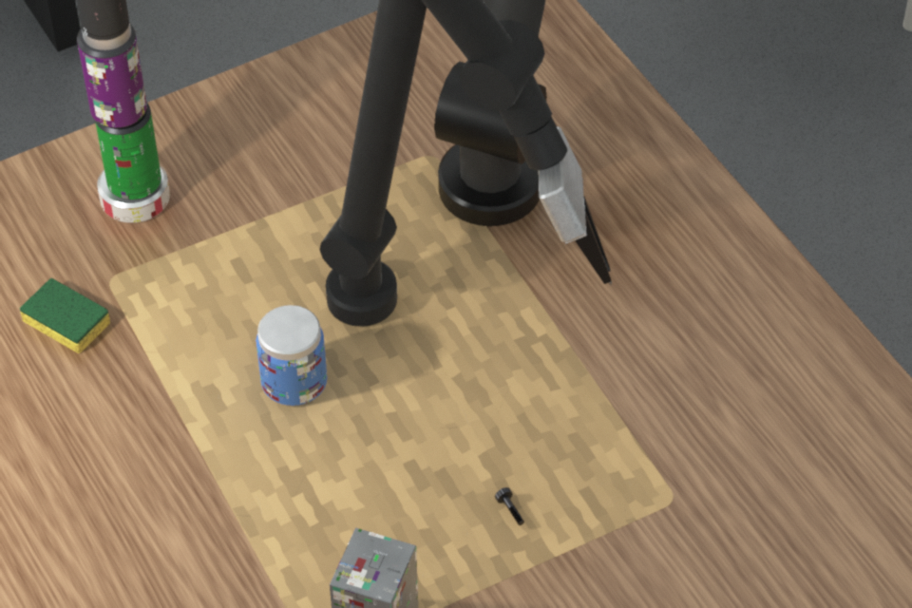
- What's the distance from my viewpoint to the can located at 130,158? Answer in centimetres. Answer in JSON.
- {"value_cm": 265}
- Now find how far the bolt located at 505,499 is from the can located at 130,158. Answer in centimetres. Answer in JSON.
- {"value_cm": 61}
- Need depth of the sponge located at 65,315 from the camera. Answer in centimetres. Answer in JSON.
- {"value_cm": 261}
